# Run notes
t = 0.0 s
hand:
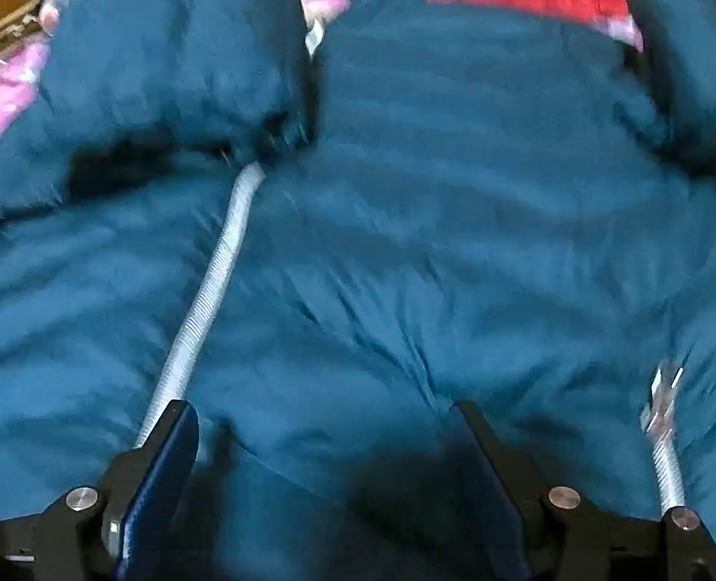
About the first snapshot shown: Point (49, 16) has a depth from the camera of 66.2 cm.
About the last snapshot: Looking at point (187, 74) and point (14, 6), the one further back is point (14, 6).
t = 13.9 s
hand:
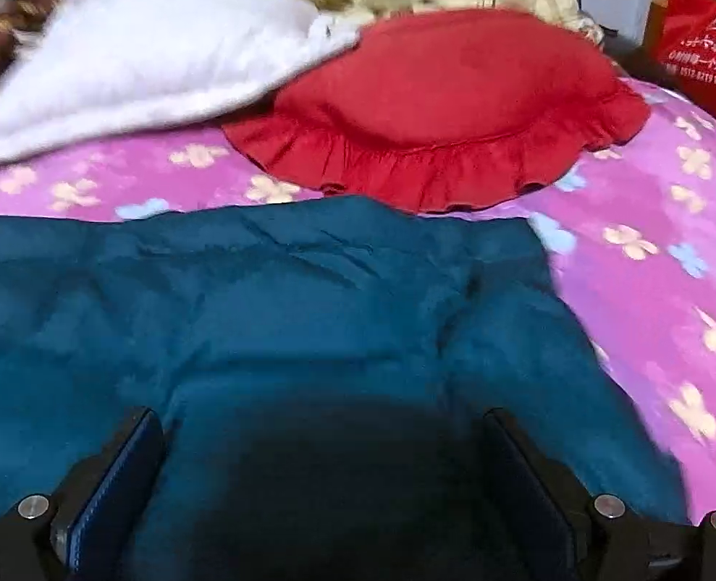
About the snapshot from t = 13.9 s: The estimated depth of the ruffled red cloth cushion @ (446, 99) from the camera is 29.5 cm.
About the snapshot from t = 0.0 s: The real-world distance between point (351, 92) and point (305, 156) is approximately 6.9 cm.
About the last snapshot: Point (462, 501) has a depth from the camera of 10.5 cm.
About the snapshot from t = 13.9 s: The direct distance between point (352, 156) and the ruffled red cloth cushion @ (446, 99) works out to 8.2 cm.
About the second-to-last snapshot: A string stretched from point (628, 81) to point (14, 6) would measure 148.9 cm.
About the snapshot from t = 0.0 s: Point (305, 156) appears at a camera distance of 20.2 cm.
